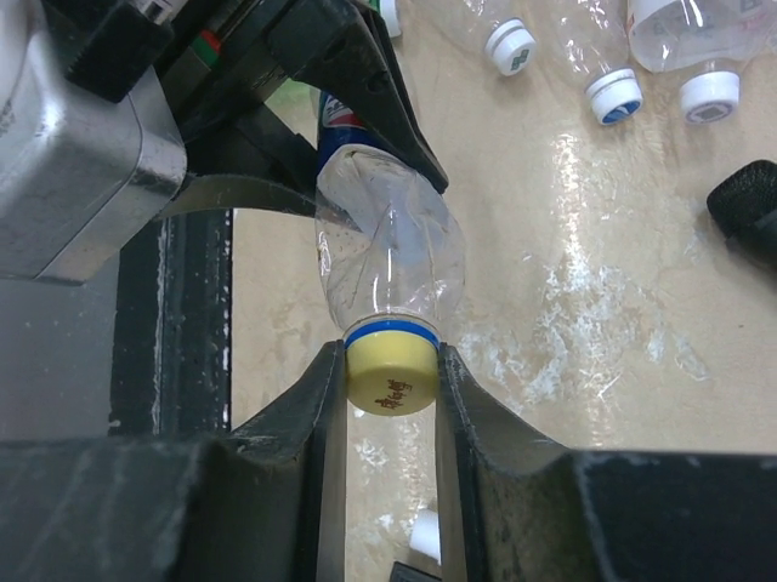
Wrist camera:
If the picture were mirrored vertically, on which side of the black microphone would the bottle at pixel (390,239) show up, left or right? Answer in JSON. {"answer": "left"}
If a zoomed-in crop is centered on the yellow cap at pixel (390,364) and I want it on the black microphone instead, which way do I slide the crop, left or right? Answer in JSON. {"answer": "right"}
